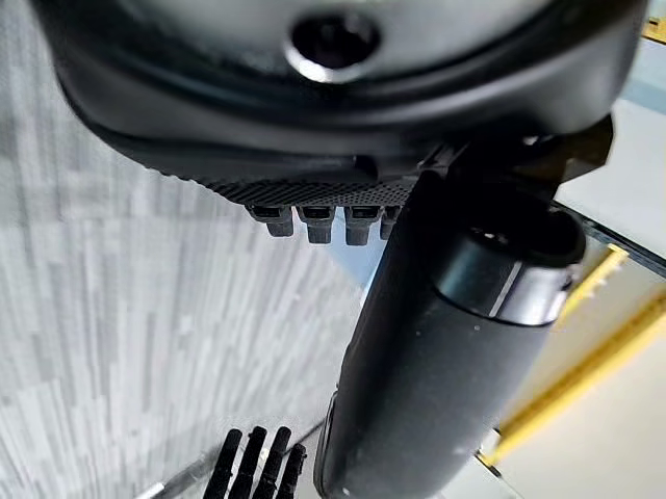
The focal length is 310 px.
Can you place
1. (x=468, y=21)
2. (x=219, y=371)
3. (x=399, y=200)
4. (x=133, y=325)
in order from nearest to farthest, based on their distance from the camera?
(x=468, y=21) < (x=399, y=200) < (x=133, y=325) < (x=219, y=371)

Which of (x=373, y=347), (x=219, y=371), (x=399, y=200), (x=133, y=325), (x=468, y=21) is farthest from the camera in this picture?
(x=219, y=371)

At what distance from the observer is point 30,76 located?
423 millimetres

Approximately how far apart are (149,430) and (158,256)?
786 millimetres

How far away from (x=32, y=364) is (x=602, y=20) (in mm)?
993

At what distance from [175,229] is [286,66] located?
2.599 feet

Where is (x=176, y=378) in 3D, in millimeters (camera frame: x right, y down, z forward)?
(-585, 403, 1081)

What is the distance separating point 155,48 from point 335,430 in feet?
0.260

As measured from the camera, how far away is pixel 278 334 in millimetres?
1432

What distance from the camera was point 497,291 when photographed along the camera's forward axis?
47 mm

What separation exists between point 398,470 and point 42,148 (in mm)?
669

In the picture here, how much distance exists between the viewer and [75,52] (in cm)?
4.4

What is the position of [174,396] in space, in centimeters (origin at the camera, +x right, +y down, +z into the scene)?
(-62.2, 48.7, 113.5)

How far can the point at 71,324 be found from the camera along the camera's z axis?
690mm

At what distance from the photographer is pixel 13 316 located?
59.0cm

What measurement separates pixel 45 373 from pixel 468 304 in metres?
1.010

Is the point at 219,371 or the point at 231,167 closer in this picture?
the point at 231,167

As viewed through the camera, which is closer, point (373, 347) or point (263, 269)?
point (373, 347)

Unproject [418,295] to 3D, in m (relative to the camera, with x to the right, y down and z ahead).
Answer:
(0.012, 0.006, 0.051)

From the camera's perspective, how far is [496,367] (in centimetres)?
5.3

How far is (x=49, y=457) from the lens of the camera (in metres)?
0.879

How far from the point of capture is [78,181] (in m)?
0.543

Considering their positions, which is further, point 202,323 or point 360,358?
point 202,323
